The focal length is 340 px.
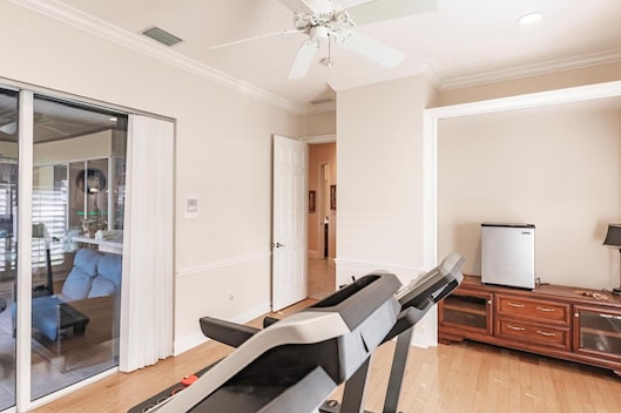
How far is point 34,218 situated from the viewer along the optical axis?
2361mm

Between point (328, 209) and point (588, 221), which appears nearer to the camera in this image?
point (588, 221)

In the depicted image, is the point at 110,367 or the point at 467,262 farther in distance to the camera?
the point at 467,262

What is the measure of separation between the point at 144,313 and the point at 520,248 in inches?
137

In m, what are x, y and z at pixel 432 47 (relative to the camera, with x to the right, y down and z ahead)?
(1.09, -1.43, 3.15)

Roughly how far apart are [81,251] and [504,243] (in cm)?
378

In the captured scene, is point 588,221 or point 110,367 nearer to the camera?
point 110,367

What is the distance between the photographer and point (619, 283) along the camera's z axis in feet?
11.0

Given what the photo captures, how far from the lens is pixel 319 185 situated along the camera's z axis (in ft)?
28.7

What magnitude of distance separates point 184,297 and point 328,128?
2.95 meters

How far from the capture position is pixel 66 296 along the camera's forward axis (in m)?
2.62

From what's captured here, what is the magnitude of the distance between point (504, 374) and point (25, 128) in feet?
13.7

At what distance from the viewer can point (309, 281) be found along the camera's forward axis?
6.28 m

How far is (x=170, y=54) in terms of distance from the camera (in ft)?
10.1

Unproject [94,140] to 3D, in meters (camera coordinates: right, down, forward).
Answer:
(-1.81, -0.56, 2.76)

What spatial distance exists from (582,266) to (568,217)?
1.59 ft

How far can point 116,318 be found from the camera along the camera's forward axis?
2936mm

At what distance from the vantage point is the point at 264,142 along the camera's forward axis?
4.37 m

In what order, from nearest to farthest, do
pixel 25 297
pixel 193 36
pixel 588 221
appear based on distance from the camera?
pixel 25 297, pixel 193 36, pixel 588 221

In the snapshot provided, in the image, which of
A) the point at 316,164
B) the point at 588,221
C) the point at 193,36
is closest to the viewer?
the point at 193,36

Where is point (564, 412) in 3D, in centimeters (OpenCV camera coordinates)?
(178, 145, 257)

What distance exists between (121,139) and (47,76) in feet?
2.37

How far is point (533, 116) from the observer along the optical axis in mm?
3650
